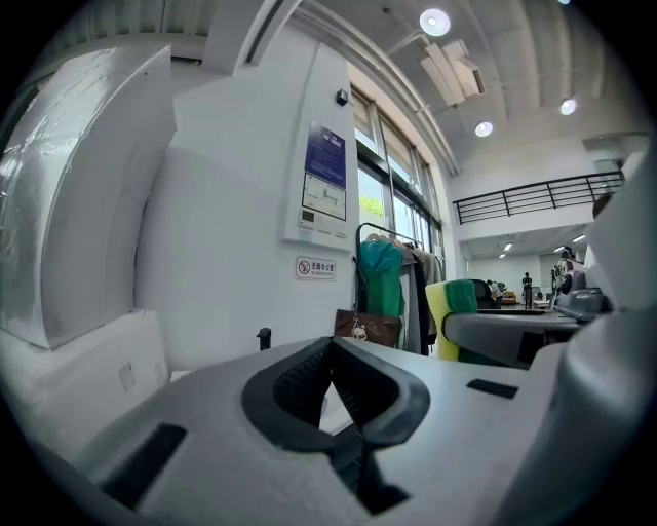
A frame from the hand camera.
Operator: Estimate the camera's range to the spot at <232, 238>.
Robot: 0.567 metres
Operator: Which is the far one, the spot at <307, 313> or the spot at <470, 210>?
Robot: the spot at <470, 210>
Operator: Does the spot at <398, 212> lie beyond 1.2 metres of the camera?
Robot: yes
